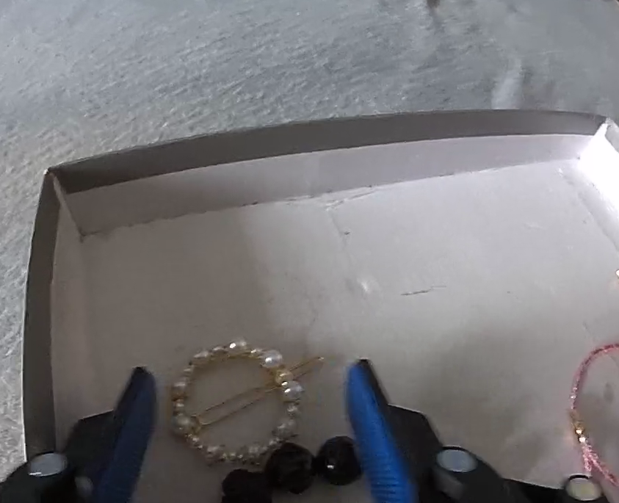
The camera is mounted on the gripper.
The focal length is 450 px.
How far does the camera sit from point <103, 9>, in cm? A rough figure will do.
That's 29 cm.

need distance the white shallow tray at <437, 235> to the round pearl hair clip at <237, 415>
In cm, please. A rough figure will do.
My estimate is 11 cm.

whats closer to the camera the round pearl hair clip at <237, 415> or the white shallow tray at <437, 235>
It looks like the round pearl hair clip is nearer.

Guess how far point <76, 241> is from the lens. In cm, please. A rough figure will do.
Point <76, 241> sits about 15 cm away.

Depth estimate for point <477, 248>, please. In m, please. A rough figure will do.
0.19 m.

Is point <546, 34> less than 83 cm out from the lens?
Yep

